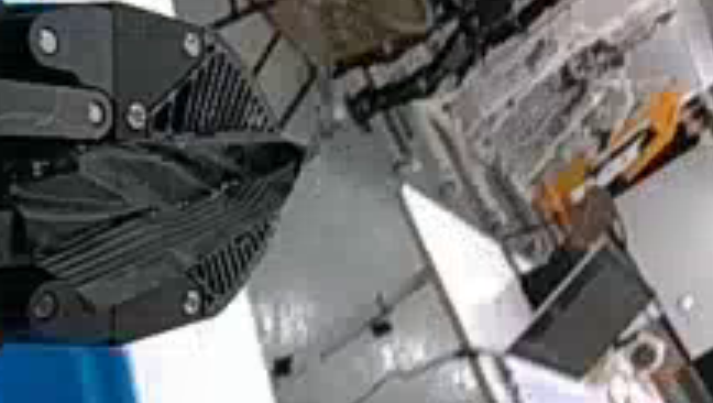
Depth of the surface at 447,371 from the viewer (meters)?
Looks like 2.843 meters.
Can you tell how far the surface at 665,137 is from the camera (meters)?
Depth: 6.046 meters.
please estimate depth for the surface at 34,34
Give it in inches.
Looks like 5.2 inches.
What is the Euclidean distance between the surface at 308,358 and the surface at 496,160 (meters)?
That's roughly 4.475 meters.
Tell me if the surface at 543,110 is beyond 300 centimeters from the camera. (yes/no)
Yes.
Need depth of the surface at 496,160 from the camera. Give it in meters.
About 5.572 meters from the camera.
